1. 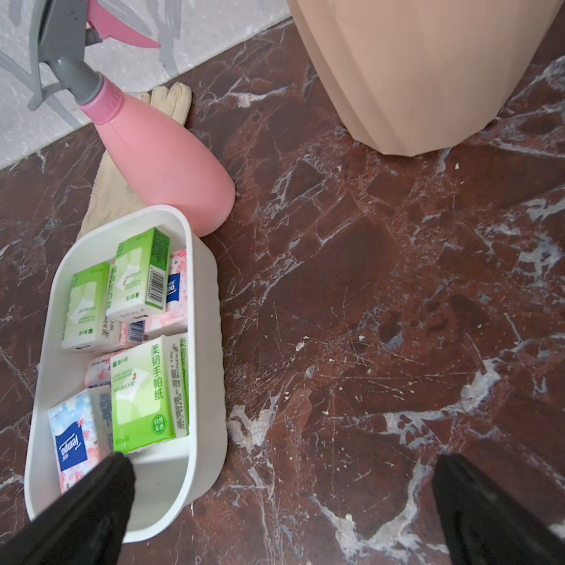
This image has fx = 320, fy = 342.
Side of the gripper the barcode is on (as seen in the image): left
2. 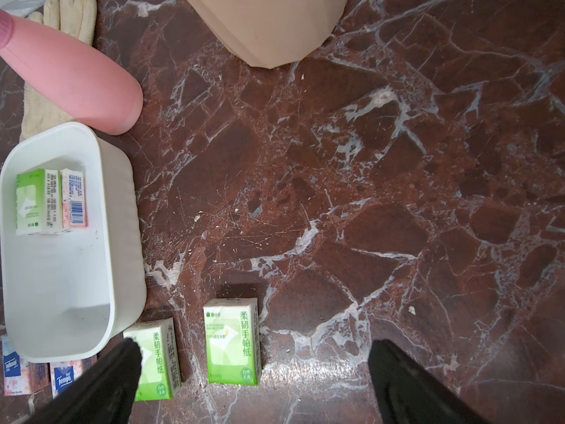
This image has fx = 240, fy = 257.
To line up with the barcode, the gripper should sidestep left.
